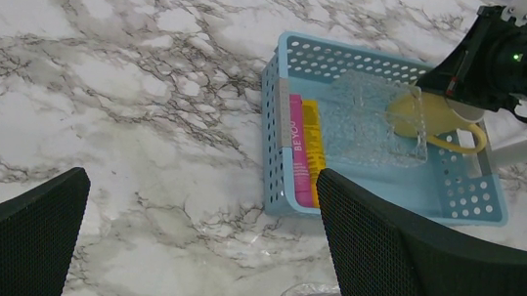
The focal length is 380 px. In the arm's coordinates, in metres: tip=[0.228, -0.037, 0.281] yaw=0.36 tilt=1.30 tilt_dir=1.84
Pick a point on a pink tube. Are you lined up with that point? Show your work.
Pink tube: pixel (299, 143)
Going straight down, the gripper lands at: (127, 249)
Error right in the picture ≈ 0.185 m
Error up in the picture ≈ 0.124 m
Picture right, in the arm's axes = (cos(yaw), sin(yaw)) = (cos(0.36), sin(0.36)) = (0.936, 0.352)
Picture up, in the arm's axes = (-sin(yaw), cos(yaw)) = (-0.352, 0.936)
Move = error right × picture right + error up × picture up = 0.185 × (0.936, 0.352) + 0.124 × (-0.352, 0.936) = (0.130, 0.181) m
New position = tip + move = (0.228, -0.037) + (0.130, 0.181) = (0.358, 0.144) m
Length of the move = √(0.130² + 0.181²) = 0.223 m
Lined up (within 0.02 m)? 0.223 ≥ 0.02, so no
